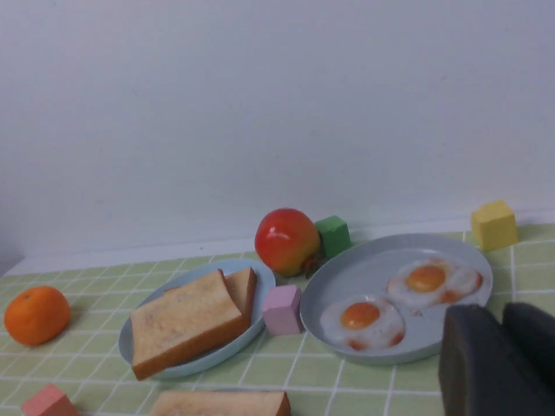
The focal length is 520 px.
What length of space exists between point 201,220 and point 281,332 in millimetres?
291

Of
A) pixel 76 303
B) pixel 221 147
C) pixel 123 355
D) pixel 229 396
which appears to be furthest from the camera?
pixel 76 303

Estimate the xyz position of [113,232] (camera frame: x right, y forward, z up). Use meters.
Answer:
(-0.267, 0.859, -0.040)

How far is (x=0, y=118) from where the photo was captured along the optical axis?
2.665 feet

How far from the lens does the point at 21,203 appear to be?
903 millimetres

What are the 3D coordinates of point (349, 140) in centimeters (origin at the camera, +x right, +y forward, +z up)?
(8.5, 62.1, 8.0)

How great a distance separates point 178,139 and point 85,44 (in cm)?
16.6

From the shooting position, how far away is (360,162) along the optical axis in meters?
0.63

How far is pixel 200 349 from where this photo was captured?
20.56 inches

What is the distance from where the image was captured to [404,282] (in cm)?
53.0

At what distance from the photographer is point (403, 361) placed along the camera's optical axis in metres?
0.44

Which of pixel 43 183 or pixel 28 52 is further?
pixel 43 183

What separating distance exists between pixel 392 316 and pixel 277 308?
4.39 inches

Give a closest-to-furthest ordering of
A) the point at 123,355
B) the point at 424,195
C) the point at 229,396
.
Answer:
the point at 229,396
the point at 123,355
the point at 424,195

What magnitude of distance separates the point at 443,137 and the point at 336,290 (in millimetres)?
206

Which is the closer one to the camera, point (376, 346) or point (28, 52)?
point (376, 346)

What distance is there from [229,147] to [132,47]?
171 millimetres

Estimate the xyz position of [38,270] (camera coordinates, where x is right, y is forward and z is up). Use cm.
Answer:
(-41.4, 91.5, -10.8)

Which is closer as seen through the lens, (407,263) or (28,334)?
(407,263)

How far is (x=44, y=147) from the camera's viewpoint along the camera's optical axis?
811 millimetres

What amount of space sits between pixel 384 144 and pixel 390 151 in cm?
1.0

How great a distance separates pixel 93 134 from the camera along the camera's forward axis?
0.76m

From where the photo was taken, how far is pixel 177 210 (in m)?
0.78
